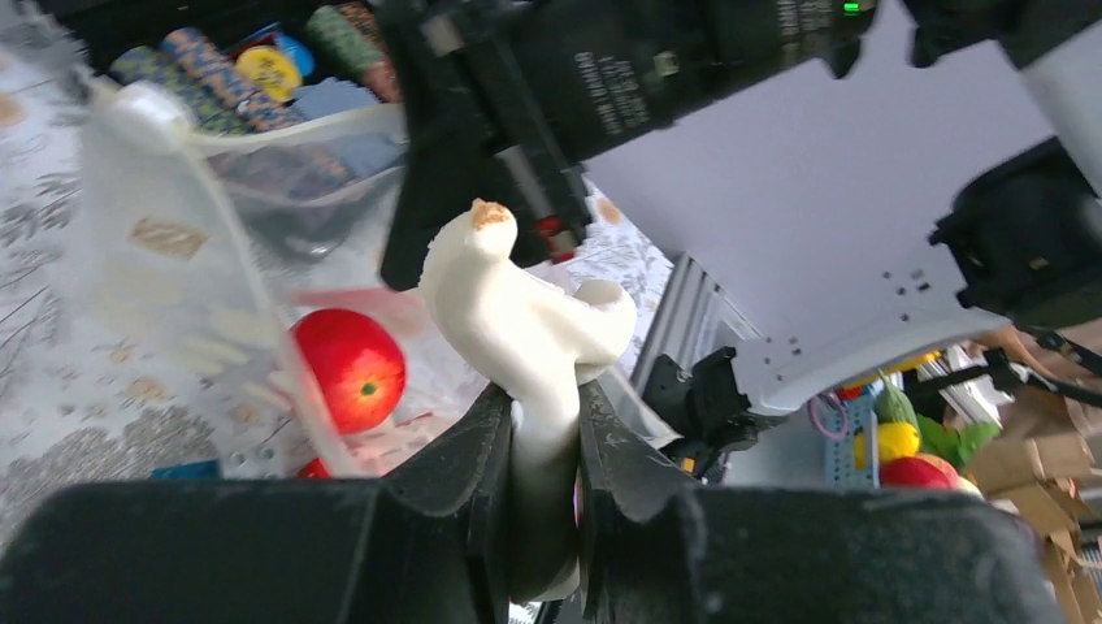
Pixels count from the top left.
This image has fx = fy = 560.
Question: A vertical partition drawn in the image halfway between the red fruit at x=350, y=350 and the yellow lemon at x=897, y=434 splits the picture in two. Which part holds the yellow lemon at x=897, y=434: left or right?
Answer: right

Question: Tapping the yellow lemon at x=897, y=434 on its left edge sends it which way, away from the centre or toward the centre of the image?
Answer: away from the centre

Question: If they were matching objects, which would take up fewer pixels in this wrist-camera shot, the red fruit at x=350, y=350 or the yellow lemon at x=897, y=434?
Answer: the yellow lemon

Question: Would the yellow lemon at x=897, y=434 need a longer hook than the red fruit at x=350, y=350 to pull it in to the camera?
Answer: yes

